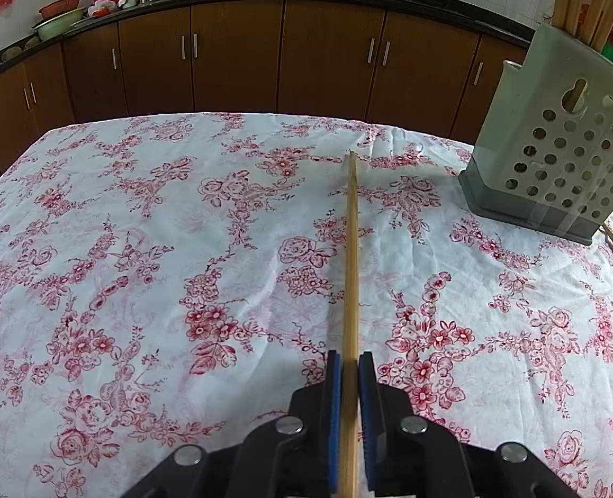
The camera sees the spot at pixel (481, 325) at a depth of 5.6 in.
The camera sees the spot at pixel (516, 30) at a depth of 40.8 in.
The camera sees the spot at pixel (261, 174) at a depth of 8.6 in.
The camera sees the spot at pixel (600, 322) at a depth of 5.6 in.
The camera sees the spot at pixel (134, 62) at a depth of 44.6 in.
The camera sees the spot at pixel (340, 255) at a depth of 6.6 in.
